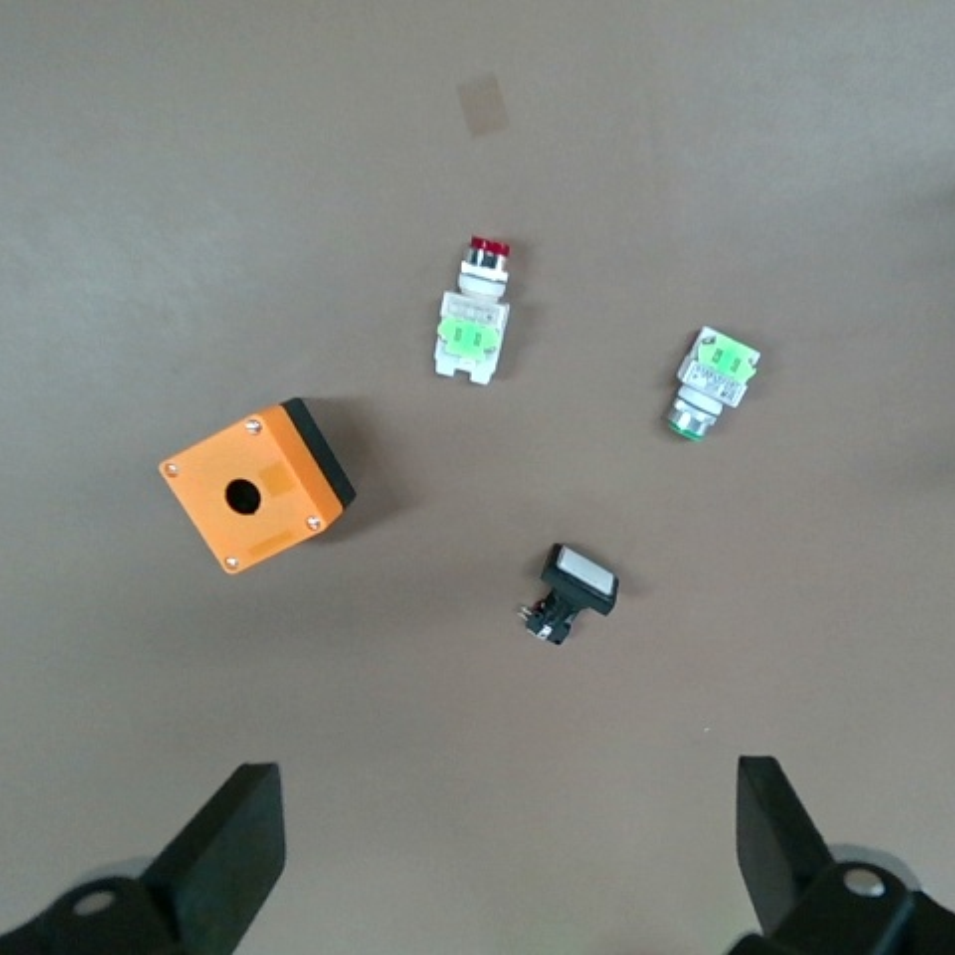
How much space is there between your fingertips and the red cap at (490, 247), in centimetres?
34.5 centimetres.
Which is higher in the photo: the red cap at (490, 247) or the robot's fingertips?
The red cap at (490, 247).
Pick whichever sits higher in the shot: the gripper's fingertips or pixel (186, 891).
The gripper's fingertips.
